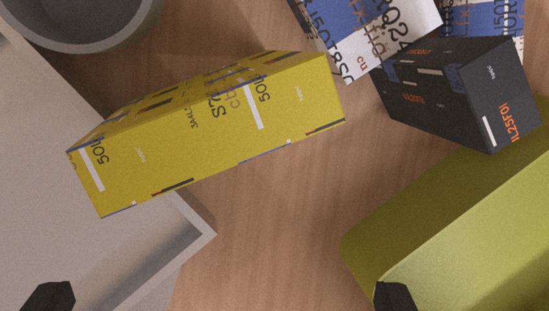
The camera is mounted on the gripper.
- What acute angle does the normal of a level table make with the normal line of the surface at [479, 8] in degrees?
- about 37 degrees
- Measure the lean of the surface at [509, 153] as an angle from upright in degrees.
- about 0 degrees
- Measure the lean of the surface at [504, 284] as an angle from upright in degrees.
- about 90 degrees
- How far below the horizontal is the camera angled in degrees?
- about 73 degrees
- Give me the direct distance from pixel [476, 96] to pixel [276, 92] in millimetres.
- about 95mm
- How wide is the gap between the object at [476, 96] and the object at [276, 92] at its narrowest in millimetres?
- about 58mm
